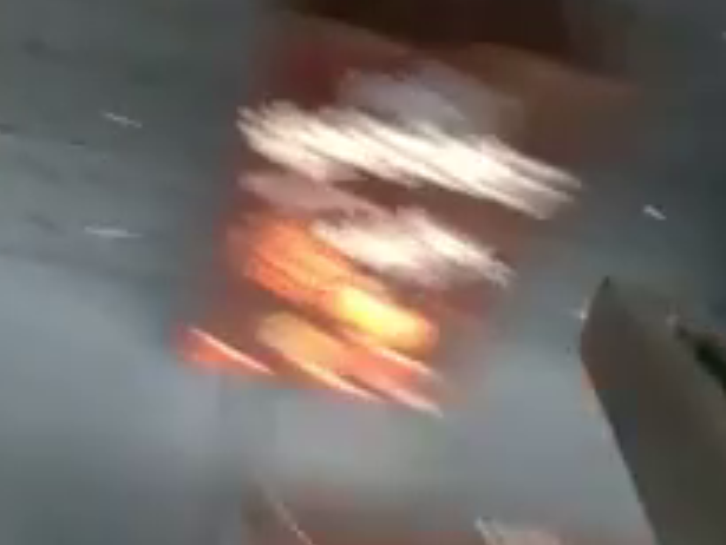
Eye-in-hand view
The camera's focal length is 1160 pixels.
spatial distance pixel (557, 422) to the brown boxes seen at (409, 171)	13.1 centimeters
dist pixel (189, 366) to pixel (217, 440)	3.6 centimeters
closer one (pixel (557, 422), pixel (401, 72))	pixel (401, 72)
